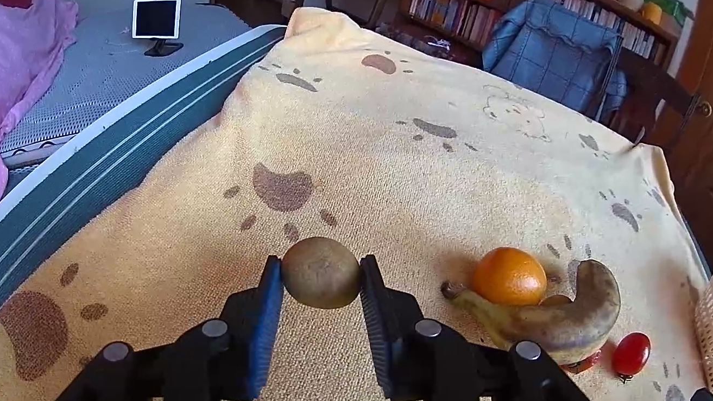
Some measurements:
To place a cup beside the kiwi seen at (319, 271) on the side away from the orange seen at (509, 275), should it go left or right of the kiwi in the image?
Left
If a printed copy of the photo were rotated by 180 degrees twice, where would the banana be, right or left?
Right
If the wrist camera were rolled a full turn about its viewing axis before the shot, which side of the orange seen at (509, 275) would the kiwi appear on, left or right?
Left
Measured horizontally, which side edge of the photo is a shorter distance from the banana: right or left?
Right
